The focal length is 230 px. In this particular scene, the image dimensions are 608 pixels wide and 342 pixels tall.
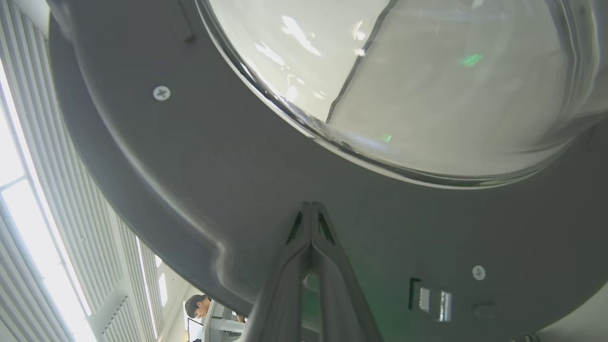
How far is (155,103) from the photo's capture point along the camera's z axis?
8.9 centimetres

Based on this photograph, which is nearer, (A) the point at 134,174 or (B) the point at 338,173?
(A) the point at 134,174

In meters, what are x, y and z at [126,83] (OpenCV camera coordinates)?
(-0.067, -0.033, 0.087)

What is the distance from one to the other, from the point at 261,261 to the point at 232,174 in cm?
3.4

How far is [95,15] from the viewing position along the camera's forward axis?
0.091 metres

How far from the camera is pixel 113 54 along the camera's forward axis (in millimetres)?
88

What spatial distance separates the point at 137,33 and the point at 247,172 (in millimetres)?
71

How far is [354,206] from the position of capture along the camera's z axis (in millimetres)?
101

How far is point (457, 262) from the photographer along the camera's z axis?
0.101 meters

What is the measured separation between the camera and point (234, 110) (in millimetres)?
100

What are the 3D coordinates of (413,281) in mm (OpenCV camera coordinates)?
(44, 45, 95)

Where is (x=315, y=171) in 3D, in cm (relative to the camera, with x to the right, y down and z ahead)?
(0.5, 0.1, 10.2)

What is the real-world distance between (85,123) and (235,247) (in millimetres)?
71

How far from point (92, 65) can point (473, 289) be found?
175 millimetres

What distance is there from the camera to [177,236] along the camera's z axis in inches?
3.22

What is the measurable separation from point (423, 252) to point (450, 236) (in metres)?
0.017

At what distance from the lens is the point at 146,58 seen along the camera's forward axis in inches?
3.62

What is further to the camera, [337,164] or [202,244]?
[337,164]

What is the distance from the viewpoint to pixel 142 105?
0.087 m

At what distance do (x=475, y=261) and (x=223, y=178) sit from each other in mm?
112
